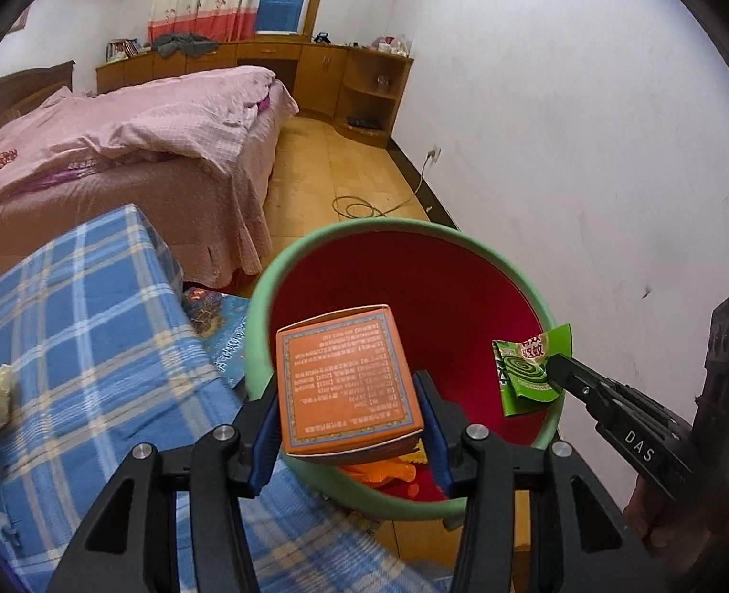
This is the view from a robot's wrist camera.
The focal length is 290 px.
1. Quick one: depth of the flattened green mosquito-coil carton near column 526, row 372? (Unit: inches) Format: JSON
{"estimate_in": 6.6}
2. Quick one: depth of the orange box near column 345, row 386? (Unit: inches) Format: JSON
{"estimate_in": 3.5}
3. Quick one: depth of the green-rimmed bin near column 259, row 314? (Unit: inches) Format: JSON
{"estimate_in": 6.3}
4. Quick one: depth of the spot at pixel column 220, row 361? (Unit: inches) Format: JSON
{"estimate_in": 15.3}
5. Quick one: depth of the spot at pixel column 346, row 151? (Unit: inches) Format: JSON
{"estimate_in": 77.1}
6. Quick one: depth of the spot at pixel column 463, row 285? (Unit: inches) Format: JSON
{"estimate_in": 11.4}
